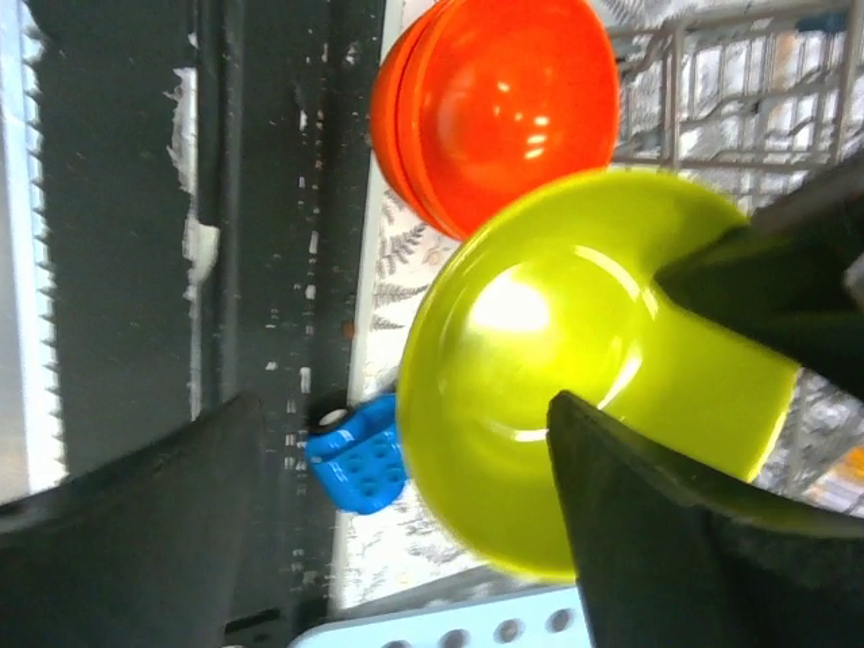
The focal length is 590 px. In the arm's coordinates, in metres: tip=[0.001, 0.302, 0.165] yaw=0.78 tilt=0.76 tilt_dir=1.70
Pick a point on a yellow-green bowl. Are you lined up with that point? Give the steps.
Yellow-green bowl: pixel (550, 317)
Going straight down, the gripper lands at: (396, 397)
Error right in the image: about 0.065 m
Error up in the image: about 0.009 m
Image right, in the arm's axes = (cos(yaw), sin(yaw)) = (cos(0.78), sin(0.78)) = (0.711, 0.703)
Image up, in the arm's axes = (-sin(yaw), cos(yaw)) = (-0.703, 0.711)
Move = error right * image right + error up * image up = 0.065 * (0.711, 0.703) + 0.009 * (-0.703, 0.711) = (0.040, 0.052) m
Target = tip + move = (0.001, 0.302) + (0.040, 0.052) = (0.041, 0.354) m
Length of the move = sqrt(0.040^2 + 0.052^2) = 0.066 m
Lined up (within 0.02 m)? 0.066 >= 0.02, so no
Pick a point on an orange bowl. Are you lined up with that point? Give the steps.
Orange bowl: pixel (509, 81)
Going straight down, the gripper lands at: (396, 397)
Error right in the image: about 0.113 m
Error up in the image: about 0.091 m
Image right, in the arm's axes = (cos(yaw), sin(yaw)) = (cos(0.78), sin(0.78)) = (0.711, 0.703)
Image up, in the arm's axes = (-sin(yaw), cos(yaw)) = (-0.703, 0.711)
Move = error right * image right + error up * image up = 0.113 * (0.711, 0.703) + 0.091 * (-0.703, 0.711) = (0.016, 0.144) m
Target = tip + move = (0.001, 0.302) + (0.016, 0.144) = (0.017, 0.446) m
Length of the move = sqrt(0.016^2 + 0.144^2) = 0.145 m
Lined up (within 0.02 m)? 0.145 >= 0.02, so no
